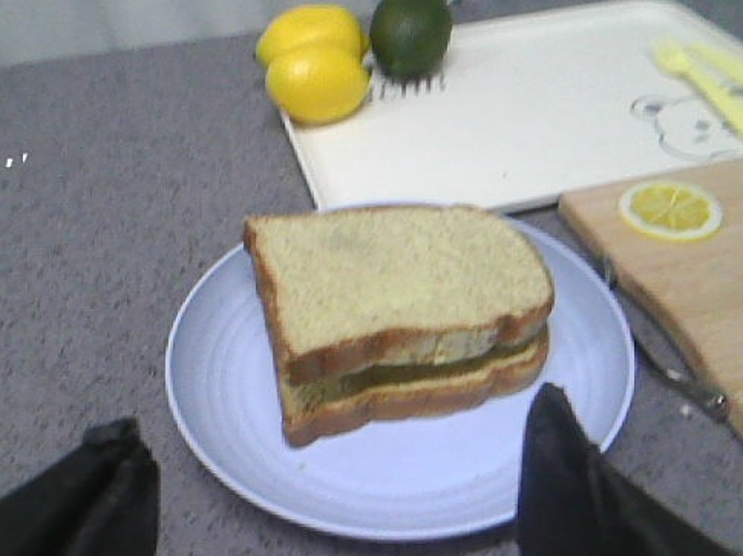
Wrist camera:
Input: Tell me if the sandwich would slide into a 10 cm opening without touching the sides. Answer yes or no.
Output: No.
Input: The round blue plate at pixel (222, 391) — depth? Answer in a sentence.
Output: That's 38 cm.
Input: Distance from the light blue plate at pixel (232, 420) to the sandwich at pixel (402, 317)? Tell me briefly.
Output: About 10 cm apart.
